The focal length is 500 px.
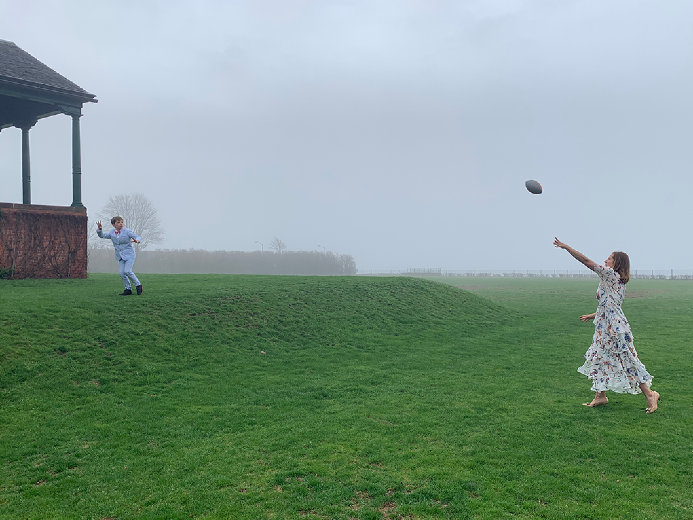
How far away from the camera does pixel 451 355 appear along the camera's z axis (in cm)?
1364

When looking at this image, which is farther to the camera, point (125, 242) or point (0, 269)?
point (0, 269)

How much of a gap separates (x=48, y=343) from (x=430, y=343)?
33.2ft

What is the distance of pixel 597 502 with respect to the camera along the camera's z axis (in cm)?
494

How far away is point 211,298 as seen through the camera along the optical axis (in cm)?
1546

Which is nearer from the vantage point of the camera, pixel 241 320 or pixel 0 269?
pixel 241 320

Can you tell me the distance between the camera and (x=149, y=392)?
9289 mm

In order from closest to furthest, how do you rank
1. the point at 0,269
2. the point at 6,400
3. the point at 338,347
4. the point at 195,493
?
the point at 195,493 < the point at 6,400 < the point at 338,347 < the point at 0,269

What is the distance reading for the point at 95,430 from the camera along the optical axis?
24.2 ft

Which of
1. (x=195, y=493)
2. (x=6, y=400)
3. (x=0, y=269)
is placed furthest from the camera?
(x=0, y=269)

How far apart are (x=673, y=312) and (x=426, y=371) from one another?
60.9 feet

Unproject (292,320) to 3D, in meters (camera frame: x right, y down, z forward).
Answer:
(-1.65, 1.85, 15.35)

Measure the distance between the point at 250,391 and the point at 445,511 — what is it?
561 cm

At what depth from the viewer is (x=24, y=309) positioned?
11837 millimetres

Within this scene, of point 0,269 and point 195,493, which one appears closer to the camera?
point 195,493

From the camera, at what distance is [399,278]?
81.5 ft

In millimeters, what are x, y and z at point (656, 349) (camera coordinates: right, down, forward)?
(8764, 2535, 14147)

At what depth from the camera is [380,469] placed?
5869 millimetres

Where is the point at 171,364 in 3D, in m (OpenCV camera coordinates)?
(-3.81, 2.28, 10.88)

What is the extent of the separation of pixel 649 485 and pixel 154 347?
983 centimetres

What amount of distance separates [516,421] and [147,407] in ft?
19.7

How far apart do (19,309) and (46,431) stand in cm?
571

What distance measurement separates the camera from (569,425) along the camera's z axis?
7363 mm
